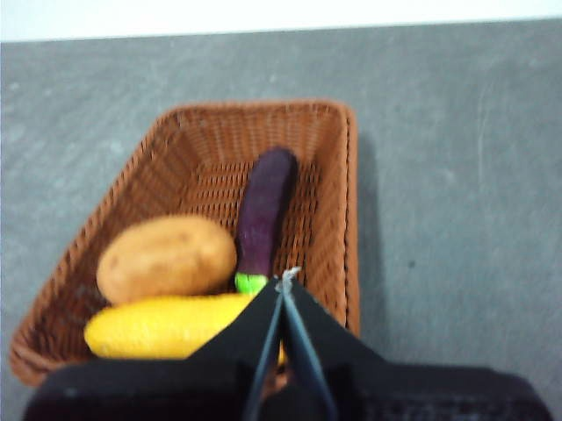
Question: To slide the yellow corn cob to the nearest side edge of the photo, which way should it move, left or right?
Answer: left

Question: A curtain drawn sideways across the camera's view hides the dark purple eggplant sooner than the brown potato. Was it drawn from the left or right?
Answer: right

Question: Which way do you tap the yellow corn cob, left or right in this view, to open the gap between it and the dark purple eggplant?
Answer: left

